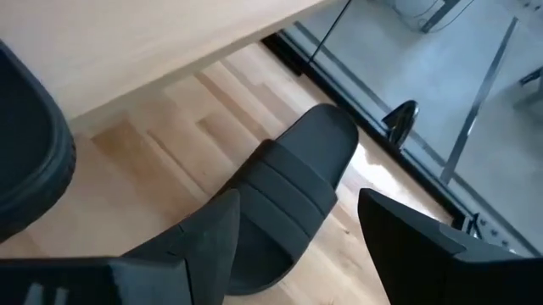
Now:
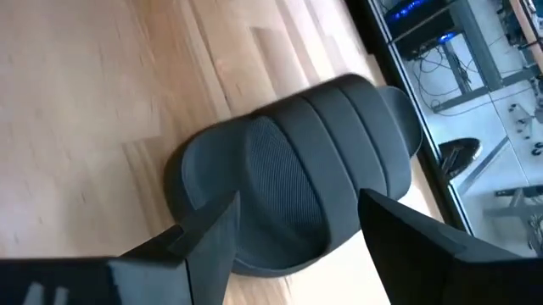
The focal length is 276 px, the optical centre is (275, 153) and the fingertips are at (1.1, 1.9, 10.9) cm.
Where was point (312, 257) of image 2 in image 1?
[287, 268]
